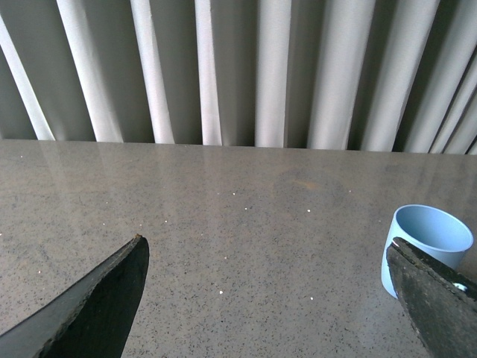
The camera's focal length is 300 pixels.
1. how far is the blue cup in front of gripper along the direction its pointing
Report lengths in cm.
about 20.6 cm
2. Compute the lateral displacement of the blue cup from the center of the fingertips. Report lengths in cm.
right by 22.7 cm
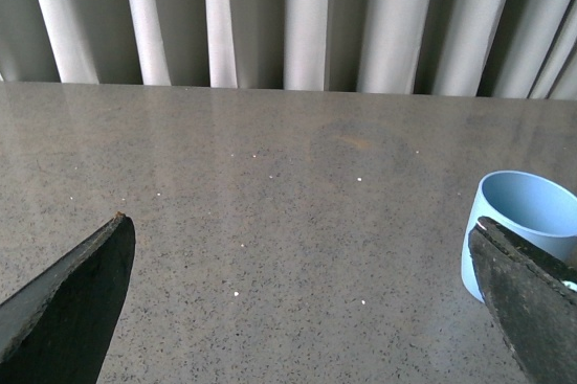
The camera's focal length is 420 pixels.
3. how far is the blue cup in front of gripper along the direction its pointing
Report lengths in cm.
about 21.0 cm
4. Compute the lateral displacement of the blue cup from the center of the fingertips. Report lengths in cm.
right by 22.4 cm
